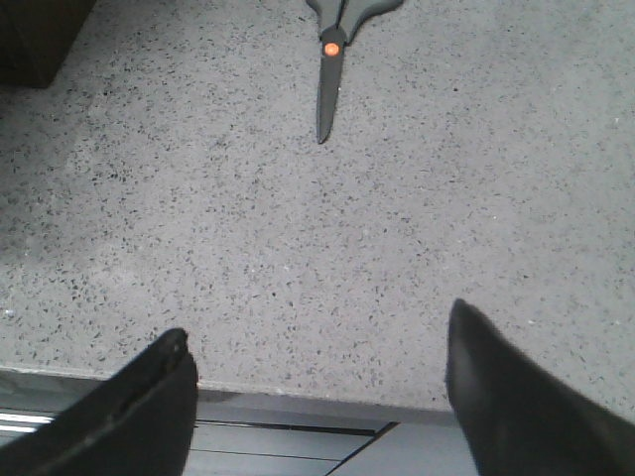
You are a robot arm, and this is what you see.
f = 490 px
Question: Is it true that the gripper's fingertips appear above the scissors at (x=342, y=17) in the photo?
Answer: No.

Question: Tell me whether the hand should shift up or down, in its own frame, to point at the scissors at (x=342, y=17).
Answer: It's up in the gripper's frame.

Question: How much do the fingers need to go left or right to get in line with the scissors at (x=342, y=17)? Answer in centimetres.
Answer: Close to 1.6 centimetres right.

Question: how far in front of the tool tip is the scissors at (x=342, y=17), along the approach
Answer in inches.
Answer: 11.6 inches more.

